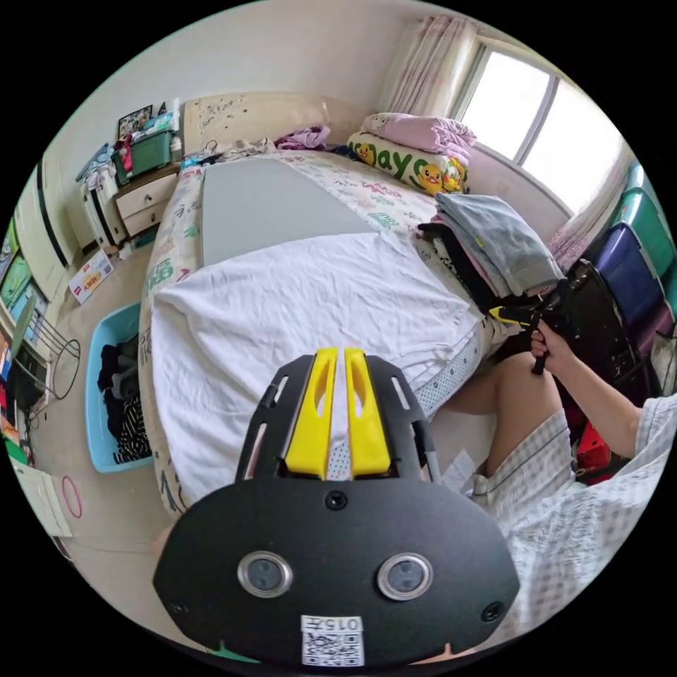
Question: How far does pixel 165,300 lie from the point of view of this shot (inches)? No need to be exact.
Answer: about 13 inches

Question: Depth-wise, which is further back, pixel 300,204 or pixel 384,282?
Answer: pixel 300,204

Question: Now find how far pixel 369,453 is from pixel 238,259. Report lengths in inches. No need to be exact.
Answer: about 19 inches

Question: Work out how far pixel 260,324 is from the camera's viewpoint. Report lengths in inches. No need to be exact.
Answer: about 13 inches

